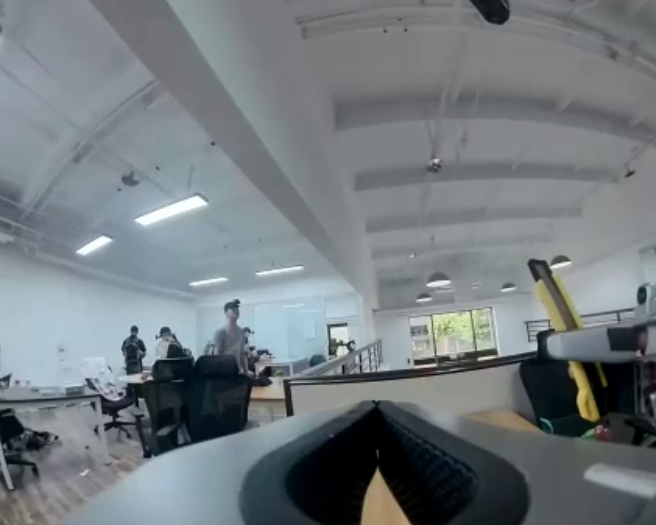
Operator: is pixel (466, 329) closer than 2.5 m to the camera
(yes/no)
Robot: no
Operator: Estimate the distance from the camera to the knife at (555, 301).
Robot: 0.15 m
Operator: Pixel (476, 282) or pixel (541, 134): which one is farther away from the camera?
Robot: pixel (476, 282)
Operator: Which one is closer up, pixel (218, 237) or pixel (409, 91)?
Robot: pixel (409, 91)
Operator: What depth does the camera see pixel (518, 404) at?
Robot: 0.90 m
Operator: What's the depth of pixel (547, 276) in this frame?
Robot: 0.16 m
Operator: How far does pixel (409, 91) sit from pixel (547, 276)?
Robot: 2.97 m
